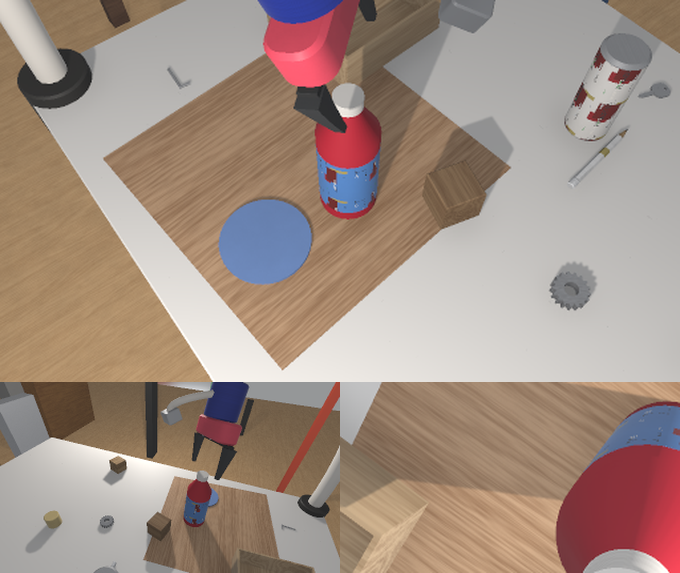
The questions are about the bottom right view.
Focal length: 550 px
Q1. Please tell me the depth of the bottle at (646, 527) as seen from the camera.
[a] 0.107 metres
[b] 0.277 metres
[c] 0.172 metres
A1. c

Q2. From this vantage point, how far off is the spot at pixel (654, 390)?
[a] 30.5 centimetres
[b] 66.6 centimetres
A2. a

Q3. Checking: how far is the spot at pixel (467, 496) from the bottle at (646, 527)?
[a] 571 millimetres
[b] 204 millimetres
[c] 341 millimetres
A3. b

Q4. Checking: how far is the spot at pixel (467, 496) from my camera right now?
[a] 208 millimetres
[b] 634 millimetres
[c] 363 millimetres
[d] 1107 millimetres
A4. c

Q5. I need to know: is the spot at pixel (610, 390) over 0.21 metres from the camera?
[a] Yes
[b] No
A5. a

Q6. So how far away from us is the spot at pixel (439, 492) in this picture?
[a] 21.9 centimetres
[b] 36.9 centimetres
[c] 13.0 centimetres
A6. b

